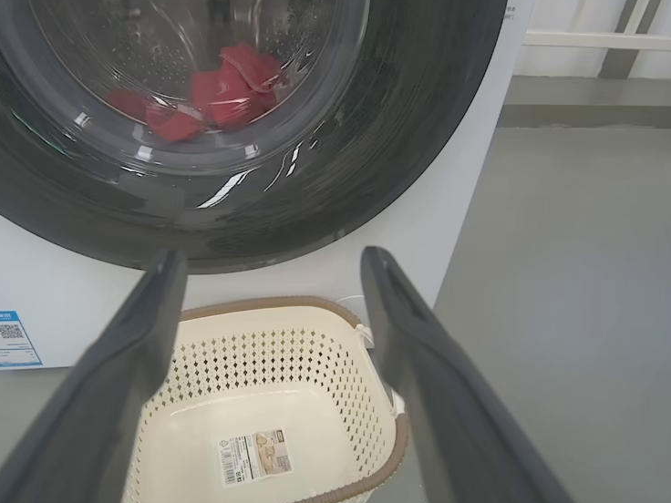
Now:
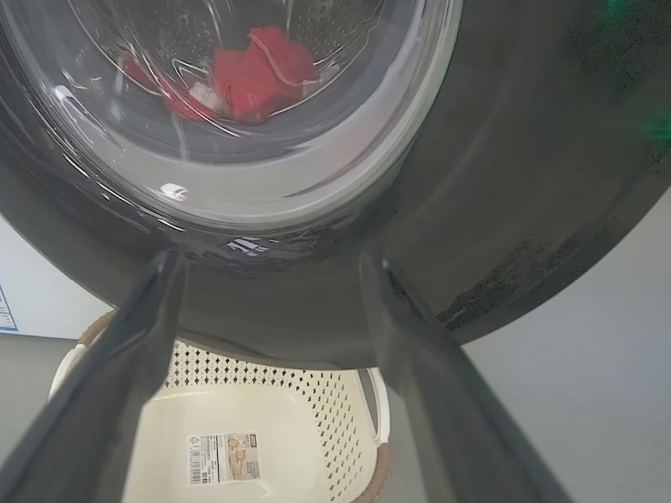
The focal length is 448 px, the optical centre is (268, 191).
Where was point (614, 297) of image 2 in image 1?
[611, 252]
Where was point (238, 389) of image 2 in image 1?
[259, 390]
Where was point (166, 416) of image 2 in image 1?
[194, 425]
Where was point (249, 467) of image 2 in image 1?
[279, 461]
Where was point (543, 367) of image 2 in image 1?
[551, 328]
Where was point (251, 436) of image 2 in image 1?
[277, 432]
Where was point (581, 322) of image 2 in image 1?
[582, 280]
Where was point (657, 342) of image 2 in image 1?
[659, 288]
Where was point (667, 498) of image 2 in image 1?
out of view
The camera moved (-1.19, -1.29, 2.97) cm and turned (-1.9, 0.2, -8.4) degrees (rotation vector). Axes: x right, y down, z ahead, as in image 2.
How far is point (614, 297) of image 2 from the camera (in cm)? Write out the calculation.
Match in image 1: (611, 252)
Lens distortion: too large to triangulate
Estimated depth ≈ 77.0 cm
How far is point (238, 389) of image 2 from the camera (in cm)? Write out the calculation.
Match in image 1: (259, 390)
Lens distortion: small
Corrected for the turn = (259, 390) rotated by (1.9, -0.2, 8.4) degrees = (230, 369)
Disparity in y = 369 - 389 = -20 px
Pixels from centre = 369 - 191 = 178 px
Depth = (focal length * move down - pixels from centre * move ahead) / disparity = (448 * (-1.29) - 178 * 2.97) / (-20) = (-577.92 - 528.66) / (-20) = -1106.58 / (-20) = 55.3 cm
